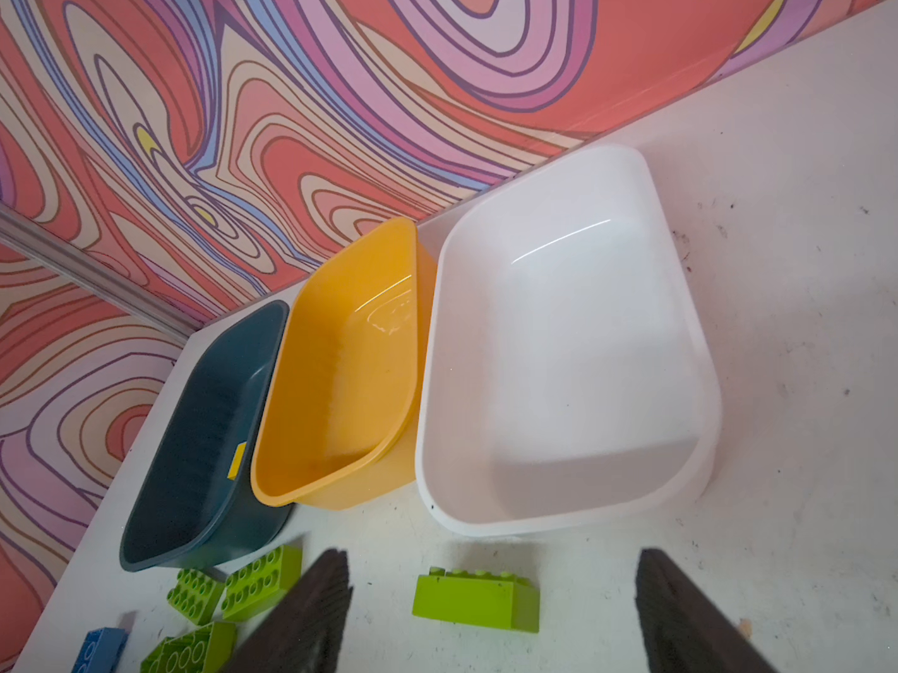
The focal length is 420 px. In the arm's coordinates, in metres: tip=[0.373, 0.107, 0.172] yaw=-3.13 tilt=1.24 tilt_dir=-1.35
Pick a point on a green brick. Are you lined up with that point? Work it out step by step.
Green brick: pixel (478, 598)
Spot straight below the gripper: (657, 647)
Gap right in the image ≈ -0.079 m
Gap up in the image ≈ 0.022 m
Image right, in the arm's axes = (cos(yaw), sin(yaw)) = (cos(-3.13), sin(-3.13)) = (-1.000, -0.012)
Image up, in the arm's axes = (-sin(yaw), cos(yaw)) = (0.012, -1.000)
Move = gap right × image right + gap up × image up = -0.079 × (-1.000, -0.012) + 0.022 × (0.012, -1.000) = (0.079, -0.021) m
Target = tip + move = (0.373, 0.107) + (0.079, -0.021) = (0.452, 0.086) m
Length of the move = √(0.079² + (-0.021)²) = 0.082 m
Lined up (within 0.02 m)? 0.082 ≥ 0.02, so no
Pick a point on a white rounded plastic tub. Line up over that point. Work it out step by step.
White rounded plastic tub: pixel (571, 422)
Spot straight below the gripper: (657, 647)
Gap right in the image ≈ -0.024 m
Gap up in the image ≈ 0.114 m
Image right, in the arm's axes = (cos(yaw), sin(yaw)) = (cos(-3.13), sin(-3.13)) = (-1.000, -0.012)
Image up, in the arm's axes = (-sin(yaw), cos(yaw)) = (0.012, -1.000)
Move = gap right × image right + gap up × image up = -0.024 × (-1.000, -0.012) + 0.114 × (0.012, -1.000) = (0.025, -0.114) m
Target = tip + move = (0.373, 0.107) + (0.025, -0.114) = (0.398, -0.007) m
Length of the move = √(0.025² + (-0.114)²) = 0.117 m
Already lined up (within 0.02 m)? 0.117 ≥ 0.02, so no
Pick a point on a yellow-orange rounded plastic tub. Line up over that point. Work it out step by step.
Yellow-orange rounded plastic tub: pixel (340, 419)
Spot straight below the gripper: (657, 647)
Gap right in the image ≈ -0.248 m
Gap up in the image ≈ 0.182 m
Image right, in the arm's axes = (cos(yaw), sin(yaw)) = (cos(-3.13), sin(-3.13)) = (-1.000, -0.012)
Image up, in the arm's axes = (-sin(yaw), cos(yaw)) = (0.012, -1.000)
Move = gap right × image right + gap up × image up = -0.248 × (-1.000, -0.012) + 0.182 × (0.012, -1.000) = (0.250, -0.179) m
Target = tip + move = (0.373, 0.107) + (0.250, -0.179) = (0.623, -0.072) m
Length of the move = √(0.250² + (-0.179)²) = 0.307 m
Already lined up (within 0.02 m)? 0.307 ≥ 0.02, so no
